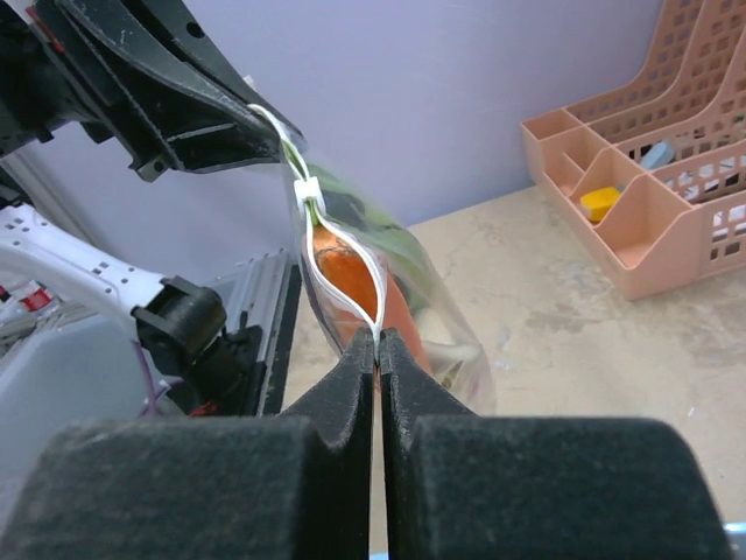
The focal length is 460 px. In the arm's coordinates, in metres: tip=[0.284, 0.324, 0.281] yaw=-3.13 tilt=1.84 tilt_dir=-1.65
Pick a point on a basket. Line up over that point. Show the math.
Basket: pixel (671, 232)
Going straight down, the gripper lands at: (377, 334)
Offset right in the image ≈ 0.221 m
Offset up in the image ≈ 0.256 m
Image right, in the arm's axes = (cos(yaw), sin(yaw)) = (cos(-3.13), sin(-3.13)) = (-1.000, -0.012)
Image up, in the arm's axes = (-sin(yaw), cos(yaw)) = (0.012, -1.000)
Move = offset right × image right + offset up × image up = 0.221 × (-1.000, -0.012) + 0.256 × (0.012, -1.000) = (-0.218, -0.259) m
Target = tip + move = (0.284, 0.324) + (-0.218, -0.259) = (0.066, 0.065) m
Distance to move = √((-0.218)² + (-0.259)²) = 0.339 m
Lined up before the move (within 0.02 m)? 0.339 ≥ 0.02, so no
